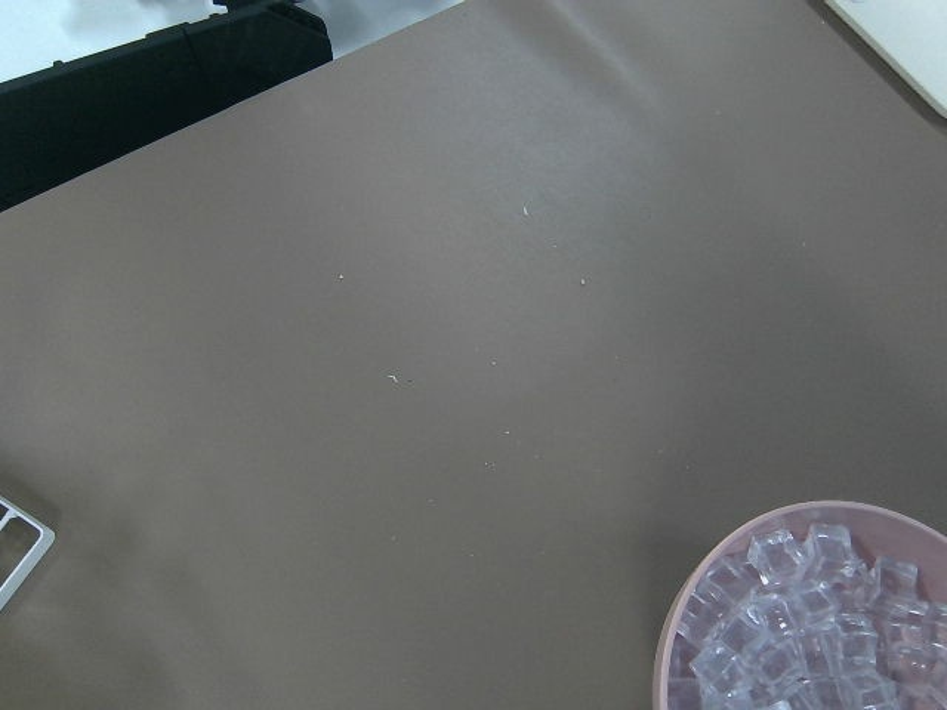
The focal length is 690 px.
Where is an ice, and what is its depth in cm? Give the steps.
Pixel: (774, 553)
Opposite edges: (757, 568), (800, 546)
Span in pixels = sqrt((800 - 757)^2 + (568 - 546)^2) = 48 px
Physical span ≈ 2.6 cm
Distance from the camera = focal length * physical span / span in pixels = 690 * 2.6 / 48 = 37.4 cm
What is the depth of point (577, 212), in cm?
52.3
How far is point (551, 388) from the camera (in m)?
0.469
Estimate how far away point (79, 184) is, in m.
0.506
